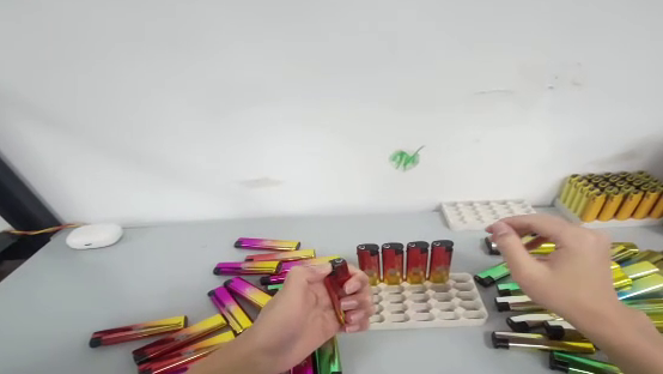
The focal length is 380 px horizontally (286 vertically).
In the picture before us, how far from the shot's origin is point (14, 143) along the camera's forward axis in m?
0.521

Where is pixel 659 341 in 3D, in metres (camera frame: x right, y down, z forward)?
(0.215, 0.133, 0.216)

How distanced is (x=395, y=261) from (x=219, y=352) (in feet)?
0.615

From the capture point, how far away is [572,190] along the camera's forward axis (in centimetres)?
47.4

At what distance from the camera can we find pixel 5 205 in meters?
0.541

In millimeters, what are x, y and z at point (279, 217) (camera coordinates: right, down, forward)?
(-70, 56, 530)

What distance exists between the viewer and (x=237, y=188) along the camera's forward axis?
52.9 cm

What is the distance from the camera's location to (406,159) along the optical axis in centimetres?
49.1

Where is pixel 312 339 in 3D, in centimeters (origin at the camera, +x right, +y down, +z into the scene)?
(-1.5, 15.8, 28.5)

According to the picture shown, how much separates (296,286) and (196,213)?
12.96 inches

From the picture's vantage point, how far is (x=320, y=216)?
53.1 cm

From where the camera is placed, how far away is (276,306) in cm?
25.4

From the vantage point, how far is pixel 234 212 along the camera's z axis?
537 mm

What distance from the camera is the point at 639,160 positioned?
18.50 inches
